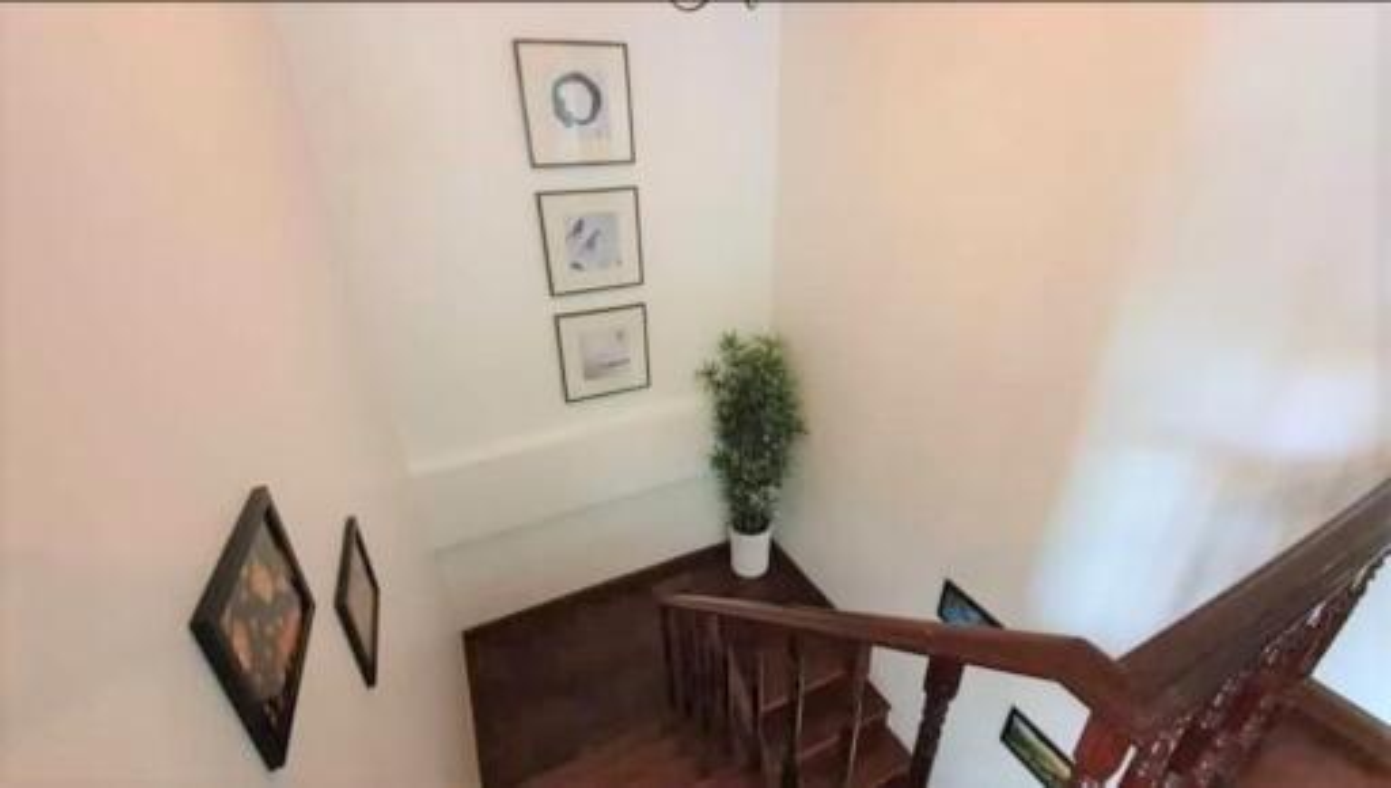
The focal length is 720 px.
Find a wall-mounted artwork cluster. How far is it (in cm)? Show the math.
Position in the image: (588, 216)
Endpoints: (569, 42), (607, 395)
Size in pixels = sqrt((607 - 569)^2 + (395 - 42)^2) = 355 px
Physical size ≈ 166.4 cm
Distance = focal length * physical size / size in pixels = 720 * 166.4 / 355 = 337.5 cm
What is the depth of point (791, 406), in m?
4.49
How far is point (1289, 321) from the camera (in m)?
2.12
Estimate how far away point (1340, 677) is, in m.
2.37
